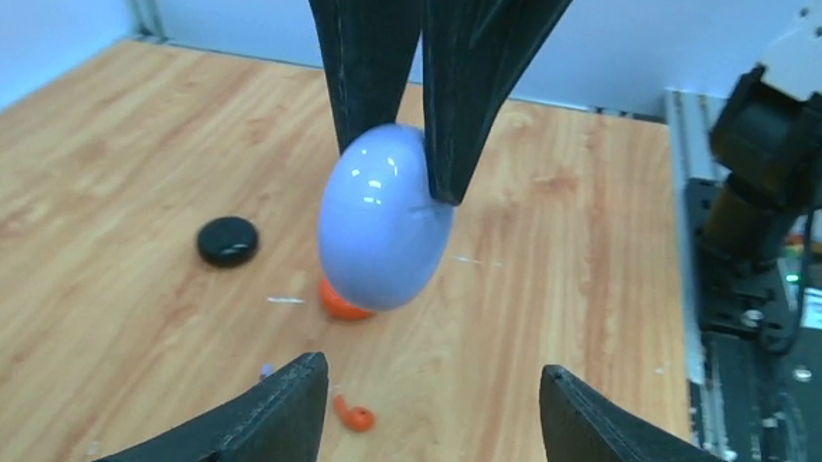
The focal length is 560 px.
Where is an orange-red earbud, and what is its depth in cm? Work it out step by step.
Location: (358, 420)
Opposite edges: (334, 406), (372, 426)
Size in pixels = √((372 − 334)² + (426 − 406)²) = 43 px
Physical size ≈ 2.8 cm
Depth = focal length × physical size / size in pixels = 560 × 2.8 / 43 = 36.5 cm
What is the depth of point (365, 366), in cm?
37.7
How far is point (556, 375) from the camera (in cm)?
12.8
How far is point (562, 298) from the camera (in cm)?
42.9
